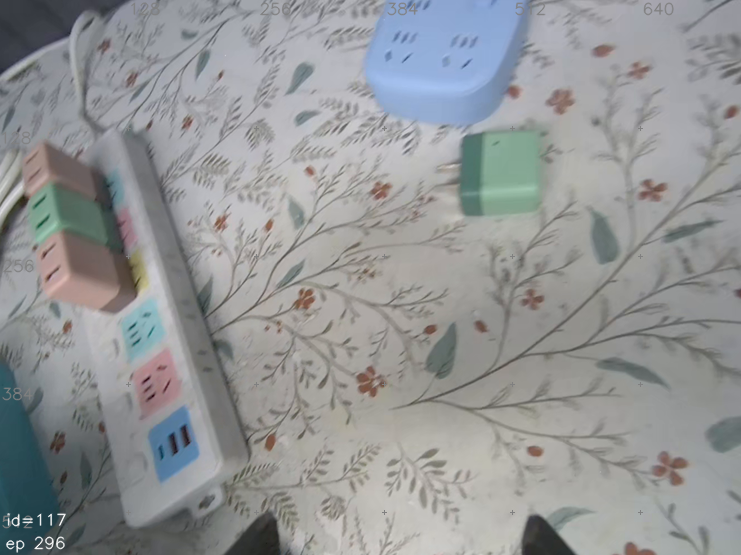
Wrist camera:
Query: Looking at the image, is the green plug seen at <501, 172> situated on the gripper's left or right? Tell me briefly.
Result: The green plug seen at <501, 172>? right.
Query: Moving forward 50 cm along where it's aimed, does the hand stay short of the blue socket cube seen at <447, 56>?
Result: no
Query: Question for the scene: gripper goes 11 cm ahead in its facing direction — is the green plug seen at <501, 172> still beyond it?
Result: yes
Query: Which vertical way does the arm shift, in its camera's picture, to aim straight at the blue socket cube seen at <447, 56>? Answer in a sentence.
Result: It's up.
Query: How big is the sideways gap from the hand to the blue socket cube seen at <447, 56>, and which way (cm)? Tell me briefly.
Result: Around 3.3 cm right.
